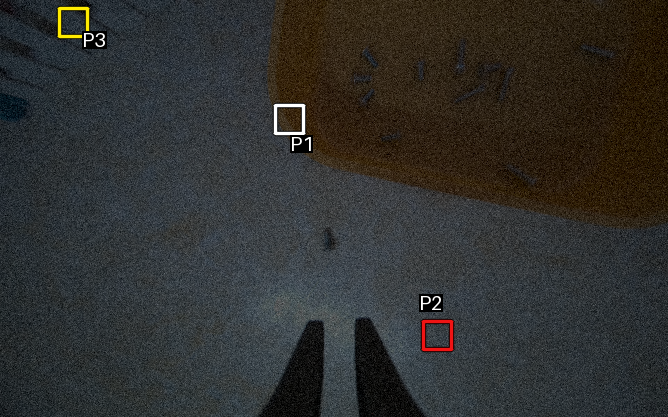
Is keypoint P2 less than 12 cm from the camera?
No.
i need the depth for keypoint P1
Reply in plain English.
Keypoint P1 has a depth from the camera of 13.9 cm.
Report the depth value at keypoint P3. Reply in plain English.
The camera sees keypoint P3 at a depth of 18.6 cm.
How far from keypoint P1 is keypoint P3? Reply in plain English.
As the crow flies, keypoint P3 to keypoint P1 is 20.7 cm.
